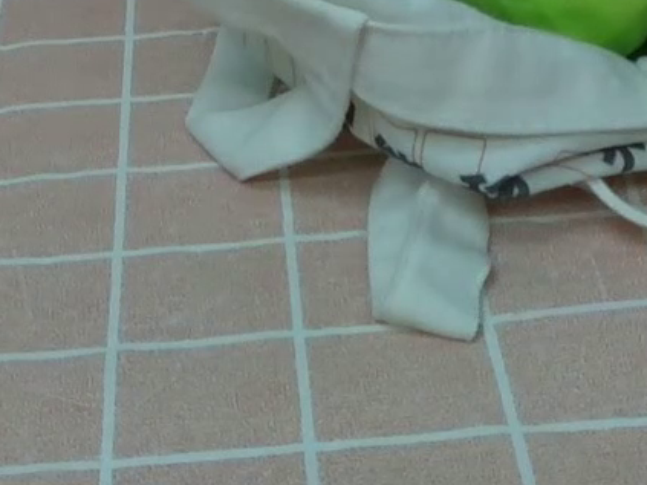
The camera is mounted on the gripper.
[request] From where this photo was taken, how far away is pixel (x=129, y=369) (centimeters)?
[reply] 34.1cm.
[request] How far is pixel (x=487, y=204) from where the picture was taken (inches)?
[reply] 15.2in.
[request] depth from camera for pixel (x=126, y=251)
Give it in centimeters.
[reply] 37.8cm.
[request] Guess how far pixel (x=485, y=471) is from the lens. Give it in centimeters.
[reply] 31.0cm.
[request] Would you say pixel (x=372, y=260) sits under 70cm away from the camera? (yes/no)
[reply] Yes.
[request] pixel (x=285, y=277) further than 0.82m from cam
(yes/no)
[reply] No.
